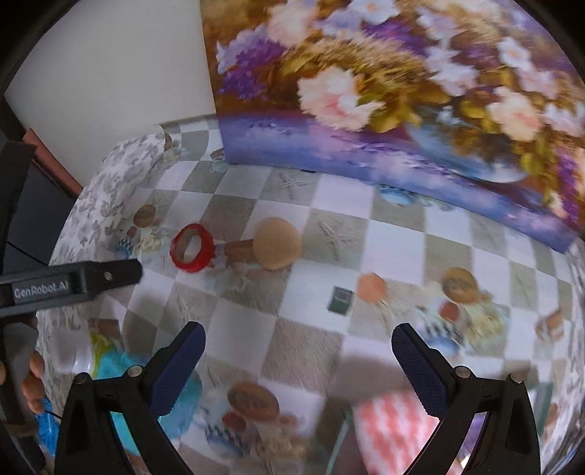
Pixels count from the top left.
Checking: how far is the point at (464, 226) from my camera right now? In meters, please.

about 0.216 m

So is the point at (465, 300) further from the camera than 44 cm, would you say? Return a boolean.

false

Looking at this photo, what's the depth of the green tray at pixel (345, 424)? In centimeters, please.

about 13.7 cm

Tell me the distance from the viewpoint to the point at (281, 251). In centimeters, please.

about 22.7 cm

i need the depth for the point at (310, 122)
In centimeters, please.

about 21.6 cm

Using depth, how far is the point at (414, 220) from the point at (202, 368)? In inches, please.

about 11.0 in

